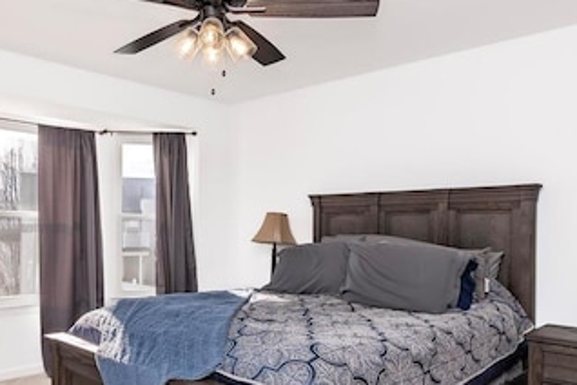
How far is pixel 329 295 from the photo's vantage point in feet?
11.6

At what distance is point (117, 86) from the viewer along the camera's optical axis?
430 centimetres

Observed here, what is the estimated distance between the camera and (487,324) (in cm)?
304

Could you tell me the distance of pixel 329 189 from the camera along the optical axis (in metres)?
4.64

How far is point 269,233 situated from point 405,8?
215 centimetres

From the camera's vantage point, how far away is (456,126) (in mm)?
3991

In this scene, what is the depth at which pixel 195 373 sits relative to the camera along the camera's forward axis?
82.5 inches

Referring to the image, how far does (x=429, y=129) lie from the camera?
4.12 metres

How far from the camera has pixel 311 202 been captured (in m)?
4.68

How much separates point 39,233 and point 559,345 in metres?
3.81

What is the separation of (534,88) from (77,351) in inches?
126

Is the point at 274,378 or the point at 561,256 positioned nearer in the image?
the point at 274,378

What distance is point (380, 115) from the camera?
4378 mm

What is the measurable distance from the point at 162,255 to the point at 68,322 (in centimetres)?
98

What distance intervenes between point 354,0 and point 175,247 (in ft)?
10.2

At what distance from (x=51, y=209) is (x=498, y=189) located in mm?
3419

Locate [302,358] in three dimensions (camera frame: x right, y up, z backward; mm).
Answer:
(46, -617, -1972)

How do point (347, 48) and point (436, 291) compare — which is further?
point (347, 48)

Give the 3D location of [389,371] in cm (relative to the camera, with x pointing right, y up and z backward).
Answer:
(40, -72, -218)

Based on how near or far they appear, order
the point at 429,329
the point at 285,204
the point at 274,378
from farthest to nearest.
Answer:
the point at 285,204, the point at 429,329, the point at 274,378

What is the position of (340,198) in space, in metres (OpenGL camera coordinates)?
(0.40, -0.06, -4.45)

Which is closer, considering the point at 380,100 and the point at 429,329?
the point at 429,329

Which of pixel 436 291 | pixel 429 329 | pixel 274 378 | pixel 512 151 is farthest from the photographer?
pixel 512 151
